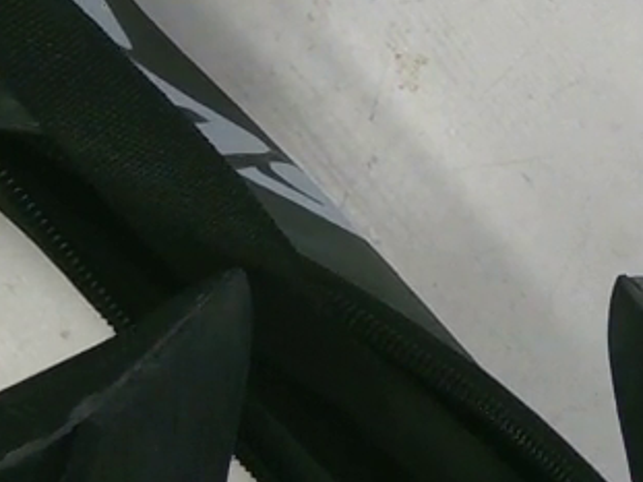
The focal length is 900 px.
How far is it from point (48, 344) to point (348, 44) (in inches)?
5.89

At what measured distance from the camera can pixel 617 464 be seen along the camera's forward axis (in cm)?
33.2

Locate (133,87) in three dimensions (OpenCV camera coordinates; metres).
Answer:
(-0.029, -0.024, 0.143)

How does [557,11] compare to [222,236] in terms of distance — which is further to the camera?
[557,11]

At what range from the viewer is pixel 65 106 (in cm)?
14.2

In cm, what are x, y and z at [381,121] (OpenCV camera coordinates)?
(2.3, -4.5, 33.5)

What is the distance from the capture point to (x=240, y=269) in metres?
0.151

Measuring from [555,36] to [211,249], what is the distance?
0.767 ft

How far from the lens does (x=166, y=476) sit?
11.0 centimetres

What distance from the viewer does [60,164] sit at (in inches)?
5.81

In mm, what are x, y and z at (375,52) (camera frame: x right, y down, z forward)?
(21, -71, 337)

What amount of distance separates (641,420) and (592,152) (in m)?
0.231

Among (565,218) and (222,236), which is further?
(565,218)

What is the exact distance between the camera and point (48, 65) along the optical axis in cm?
14.1

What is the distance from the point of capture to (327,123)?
33.4 cm

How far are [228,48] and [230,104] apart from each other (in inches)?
0.83

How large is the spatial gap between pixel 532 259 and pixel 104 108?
0.225 metres

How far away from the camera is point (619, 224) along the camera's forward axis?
339 millimetres

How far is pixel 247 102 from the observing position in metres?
0.333

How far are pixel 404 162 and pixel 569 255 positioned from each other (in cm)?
7.3

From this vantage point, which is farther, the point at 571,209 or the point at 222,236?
the point at 571,209
